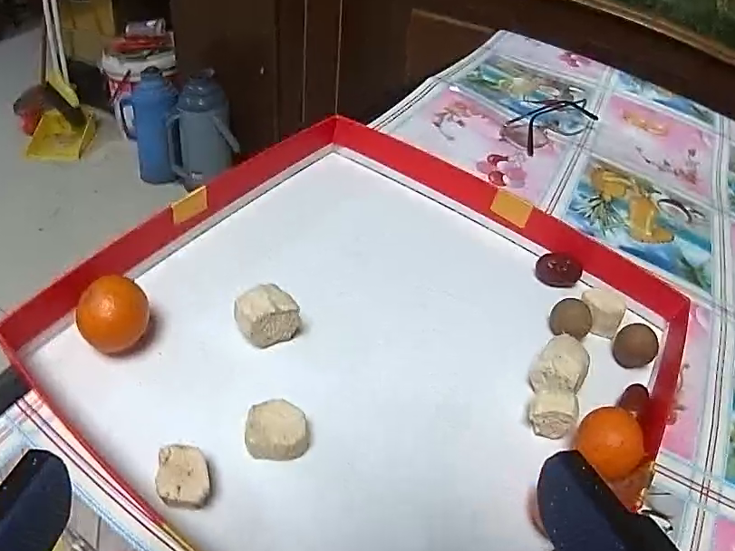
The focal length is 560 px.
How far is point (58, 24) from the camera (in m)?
1.718
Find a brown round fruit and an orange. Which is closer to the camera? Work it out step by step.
Brown round fruit: pixel (635, 347), depth ≈ 25.6 cm
Orange: pixel (111, 314), depth ≈ 23.2 cm
Depths: 23.2 < 25.6
Closer: orange
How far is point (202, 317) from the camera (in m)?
0.270
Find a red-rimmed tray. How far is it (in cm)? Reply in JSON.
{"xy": [389, 547], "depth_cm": 19.4}
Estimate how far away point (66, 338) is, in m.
0.255
